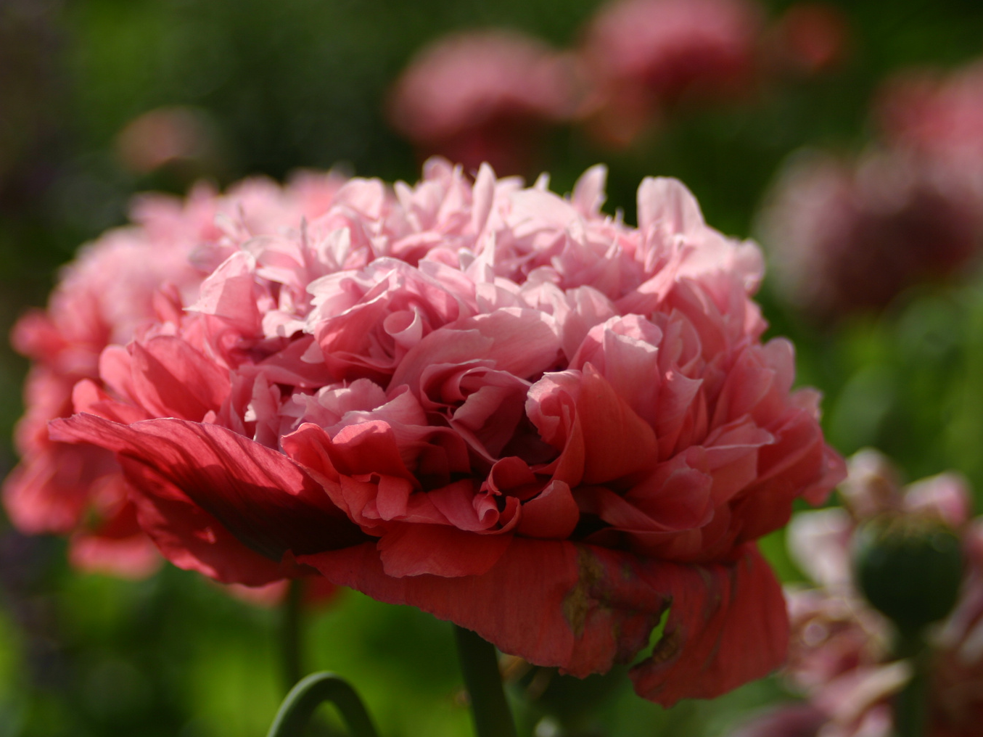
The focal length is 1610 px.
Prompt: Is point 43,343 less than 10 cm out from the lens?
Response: no

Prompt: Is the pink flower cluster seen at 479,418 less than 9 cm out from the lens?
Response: no

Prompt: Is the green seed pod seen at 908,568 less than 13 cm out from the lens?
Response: no

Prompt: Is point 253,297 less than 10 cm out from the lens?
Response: no

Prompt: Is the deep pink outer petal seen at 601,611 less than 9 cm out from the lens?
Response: no

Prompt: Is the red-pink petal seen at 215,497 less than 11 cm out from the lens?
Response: no

